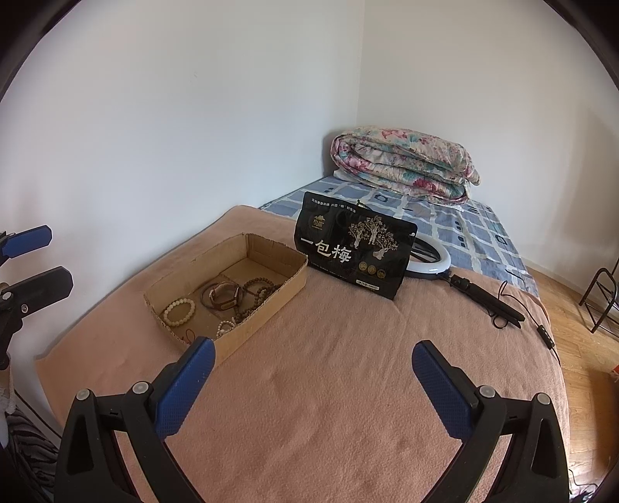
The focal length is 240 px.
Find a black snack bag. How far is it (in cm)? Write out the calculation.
Location: (354, 250)
Edge pixels: (339, 278), (364, 206)
Apparent size = √((364 - 339)² + (278 - 206)²) = 76 px
True size ≈ 14.9 cm
Distance from the camera = focal length × true size / apparent size = 240 × 14.9 / 76 = 47.1 cm
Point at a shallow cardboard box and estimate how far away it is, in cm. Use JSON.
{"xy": [267, 306], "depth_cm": 34.4}
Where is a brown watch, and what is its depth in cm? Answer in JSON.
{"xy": [225, 297], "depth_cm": 40.8}
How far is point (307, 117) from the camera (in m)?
0.880
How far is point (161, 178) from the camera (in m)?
0.443
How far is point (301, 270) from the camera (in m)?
0.399
